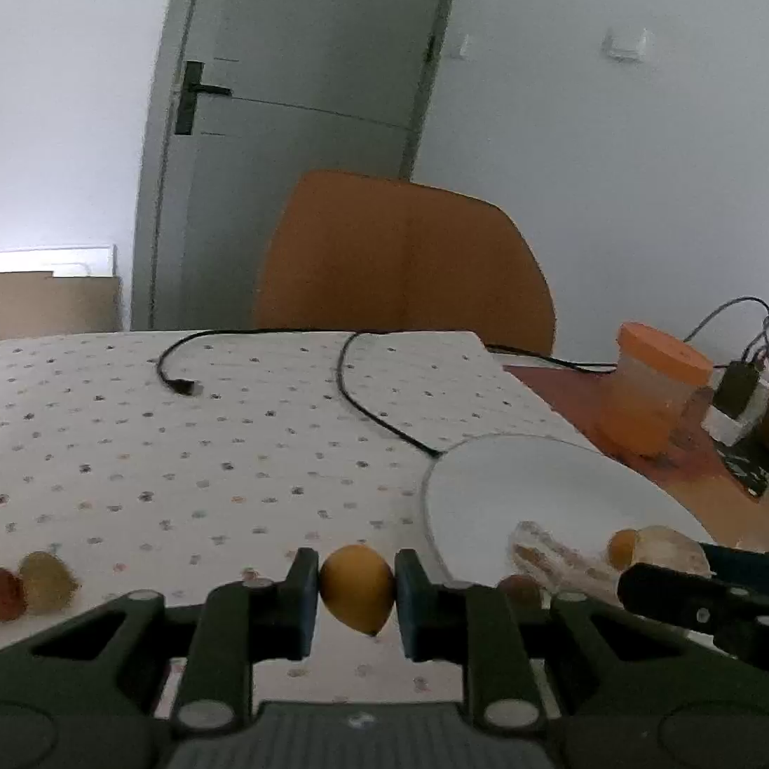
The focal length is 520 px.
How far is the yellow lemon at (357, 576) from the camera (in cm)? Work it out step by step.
Real size ~ 2.4 cm
Opposite edges: (357, 545), (357, 631)
Apparent size = 631 - 545 = 86 px
Distance from the camera = focal length * real size / apparent size = 520 * 2.4 / 86 = 14.5 cm
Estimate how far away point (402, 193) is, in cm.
71.9
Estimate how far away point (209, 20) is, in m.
1.09
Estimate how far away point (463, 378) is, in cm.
50.2
